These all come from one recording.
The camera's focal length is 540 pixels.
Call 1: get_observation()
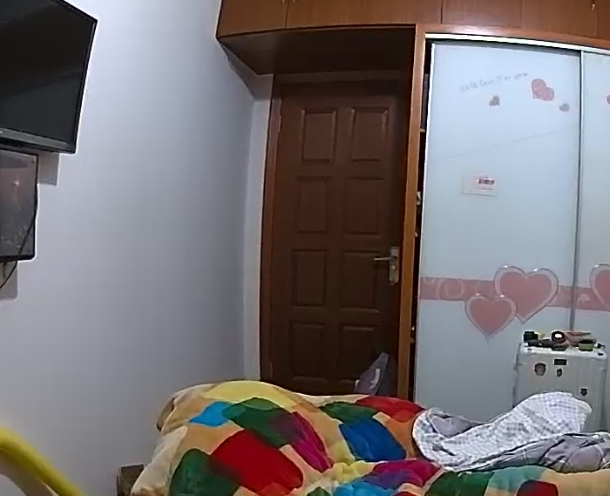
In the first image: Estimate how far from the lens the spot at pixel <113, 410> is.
1.86 meters

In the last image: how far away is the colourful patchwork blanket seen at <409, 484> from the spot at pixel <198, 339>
1.83 meters

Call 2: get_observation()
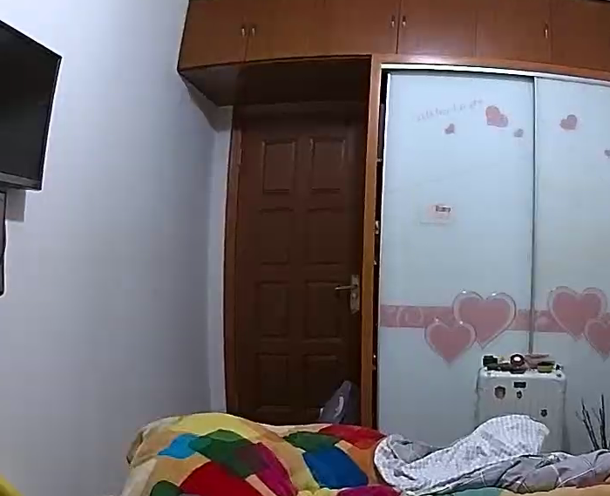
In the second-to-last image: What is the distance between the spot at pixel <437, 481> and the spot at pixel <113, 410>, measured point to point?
1.34 meters

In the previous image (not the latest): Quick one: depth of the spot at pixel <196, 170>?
2.56 meters

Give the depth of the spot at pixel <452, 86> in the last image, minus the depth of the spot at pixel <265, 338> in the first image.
-0.77 meters

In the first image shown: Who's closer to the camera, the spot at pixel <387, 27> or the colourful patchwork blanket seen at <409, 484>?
the colourful patchwork blanket seen at <409, 484>

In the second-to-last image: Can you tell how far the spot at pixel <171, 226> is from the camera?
2.34 meters

